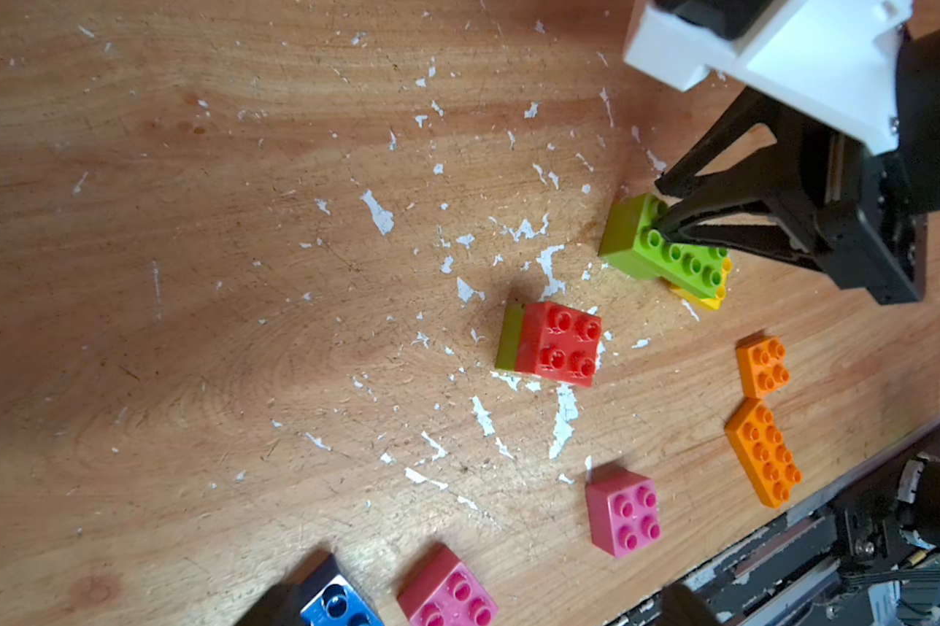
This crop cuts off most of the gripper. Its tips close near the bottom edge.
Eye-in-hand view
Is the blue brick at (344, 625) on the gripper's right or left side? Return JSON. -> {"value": "left"}
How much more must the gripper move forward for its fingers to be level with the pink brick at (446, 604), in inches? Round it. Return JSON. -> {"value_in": 3}
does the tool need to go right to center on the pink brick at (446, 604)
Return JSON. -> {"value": false}
